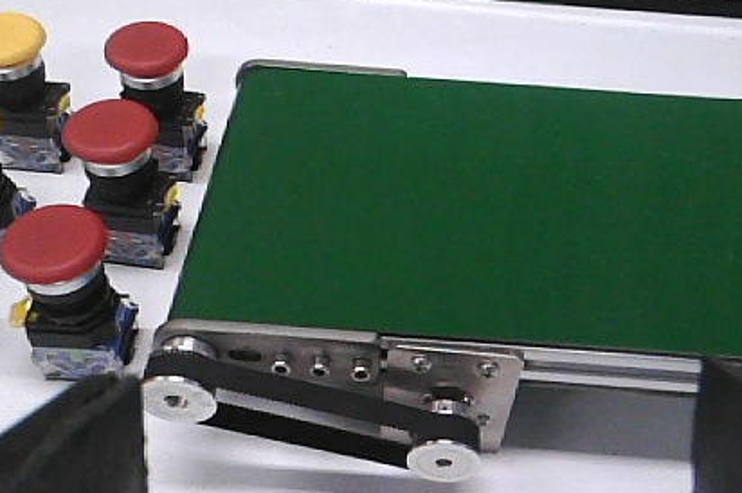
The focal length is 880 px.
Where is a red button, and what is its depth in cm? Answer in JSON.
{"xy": [54, 243], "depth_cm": 33.1}
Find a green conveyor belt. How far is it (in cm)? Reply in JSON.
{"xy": [487, 213], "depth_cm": 35.8}
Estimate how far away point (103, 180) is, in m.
0.381
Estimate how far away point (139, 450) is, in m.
0.105
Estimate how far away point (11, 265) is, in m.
0.324
